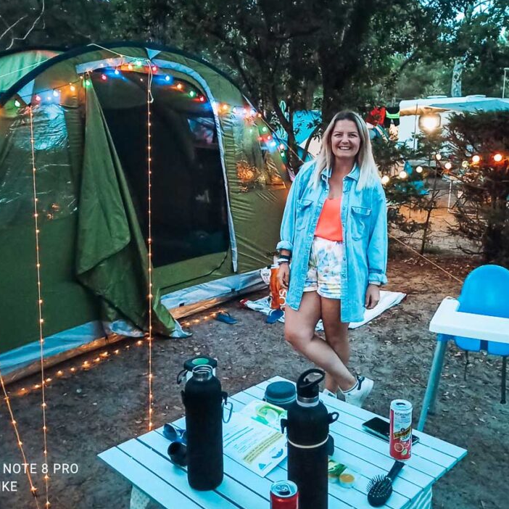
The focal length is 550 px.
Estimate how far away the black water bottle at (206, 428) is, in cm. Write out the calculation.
Opposite edges: (203, 364), (203, 490)
Real size parallel to the image plane ≈ 39.4 cm
Size in pixels = 490 - 364 = 126 px
Distance from the camera = focal length * real size / size in pixels = 550 * 39.4 / 126 = 172.0 cm
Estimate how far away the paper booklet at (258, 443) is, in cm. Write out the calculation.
Opposite edges: (261, 400), (261, 477)
Real size parallel to the image plane ≈ 27.8 cm
Size in pixels = 477 - 400 = 77 px
Distance from the camera = focal length * real size / size in pixels = 550 * 27.8 / 77 = 198.6 cm
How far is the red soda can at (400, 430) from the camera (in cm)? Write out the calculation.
Opposite edges: (401, 399), (400, 461)
Real size parallel to the image plane ≈ 21.2 cm
Size in pixels = sqrt((401 - 400)^2 + (461 - 399)^2) = 62 px
Distance from the camera = focal length * real size / size in pixels = 550 * 21.2 / 62 = 188.1 cm
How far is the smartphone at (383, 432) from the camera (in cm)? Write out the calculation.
Opposite edges: (367, 420), (414, 443)
Real size parallel to the image plane ≈ 19.9 cm
Size in pixels = sqrt((414 - 367)^2 + (443 - 420)^2) = 52 px
Distance from the camera = focal length * real size / size in pixels = 550 * 19.9 / 52 = 210.5 cm
